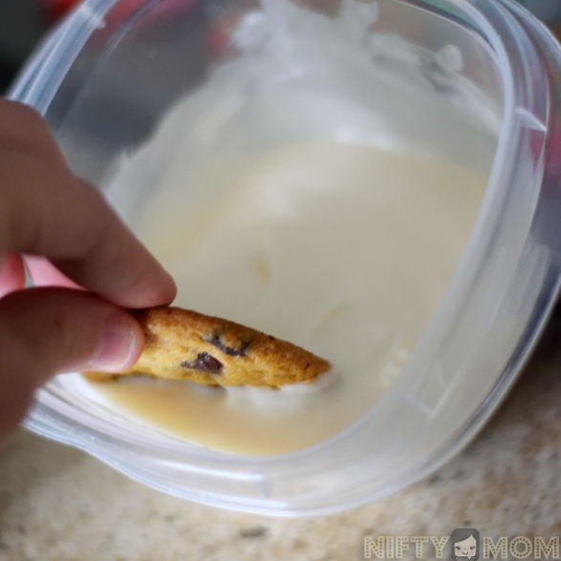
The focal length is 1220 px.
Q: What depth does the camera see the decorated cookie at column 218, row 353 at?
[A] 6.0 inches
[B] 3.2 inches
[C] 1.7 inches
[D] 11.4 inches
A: [D]
